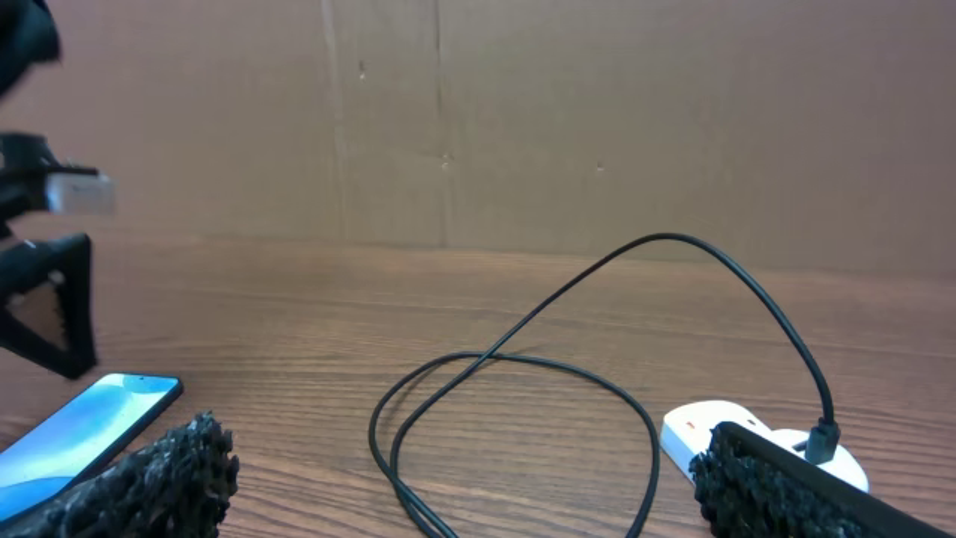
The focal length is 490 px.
What lateral offset separates the phone from the gripper's fingertips, in m? left 0.282 m
Ignoring left-right and up-down, how far ahead of the fingers along the tool axis is the phone, in m? 0.183 m
